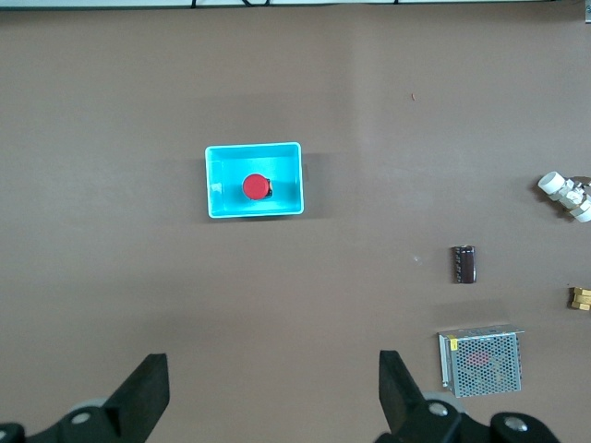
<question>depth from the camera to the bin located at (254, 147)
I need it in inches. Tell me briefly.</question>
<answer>About 21.6 inches.</answer>
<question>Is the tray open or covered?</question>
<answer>Open</answer>
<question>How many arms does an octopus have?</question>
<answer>Eight</answer>
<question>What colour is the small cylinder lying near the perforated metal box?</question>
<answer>Black</answer>
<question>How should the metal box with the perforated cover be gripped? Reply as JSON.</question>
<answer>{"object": "perforated metal box", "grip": "hold firmly by two opposite sides", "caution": "avoid sharp edges and don't poke anything through the holes"}</answer>
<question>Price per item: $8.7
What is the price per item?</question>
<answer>$8.7</answer>
